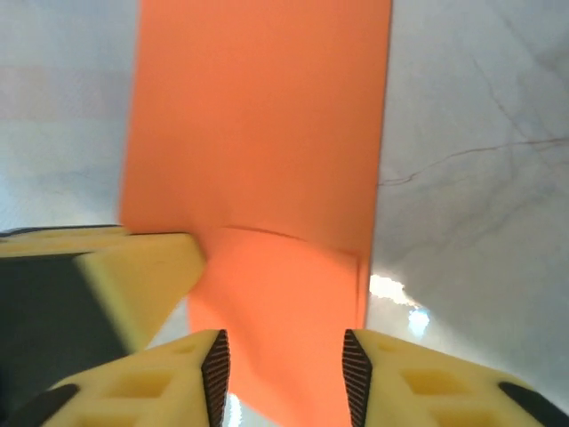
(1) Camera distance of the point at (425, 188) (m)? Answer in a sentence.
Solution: The estimated depth of the point at (425, 188) from the camera is 0.091 m.
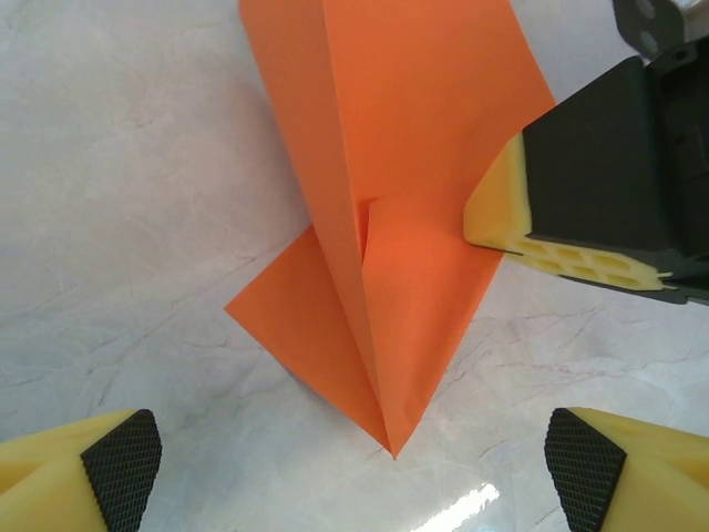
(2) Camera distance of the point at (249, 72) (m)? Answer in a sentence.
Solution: The estimated depth of the point at (249, 72) from the camera is 0.224 m.
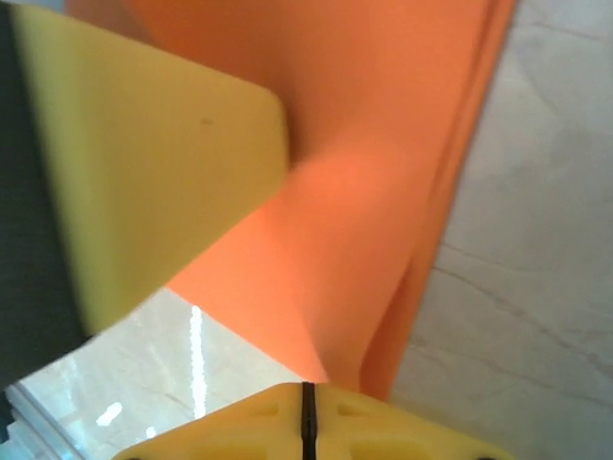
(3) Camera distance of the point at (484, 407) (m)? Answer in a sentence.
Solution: The estimated depth of the point at (484, 407) from the camera is 0.077 m.
